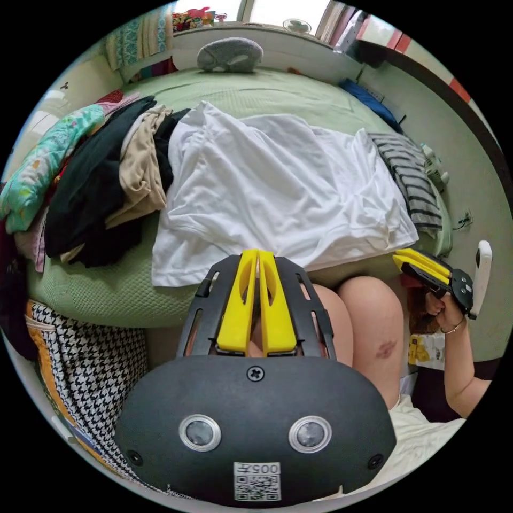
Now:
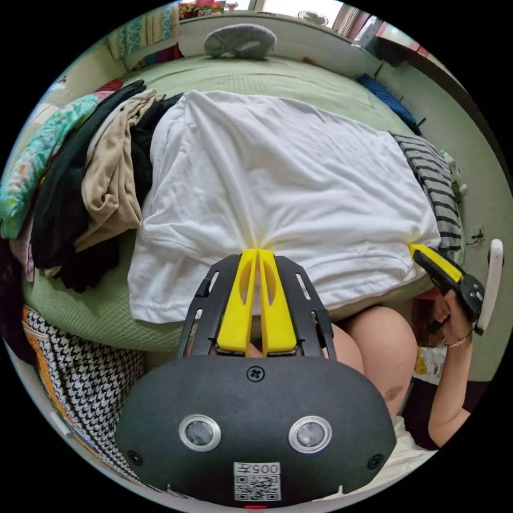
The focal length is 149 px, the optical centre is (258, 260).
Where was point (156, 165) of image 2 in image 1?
[174, 168]
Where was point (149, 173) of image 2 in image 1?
[170, 172]
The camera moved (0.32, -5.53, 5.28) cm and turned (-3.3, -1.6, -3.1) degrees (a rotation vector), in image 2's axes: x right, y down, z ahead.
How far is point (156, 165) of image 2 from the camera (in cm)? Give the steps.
In image 1: (174, 168)
Lens distortion: too large to triangulate
Estimated depth ≈ 13.3 cm
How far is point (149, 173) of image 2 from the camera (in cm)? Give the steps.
In image 1: (170, 172)
Lens distortion: too large to triangulate
Estimated depth ≈ 13.0 cm
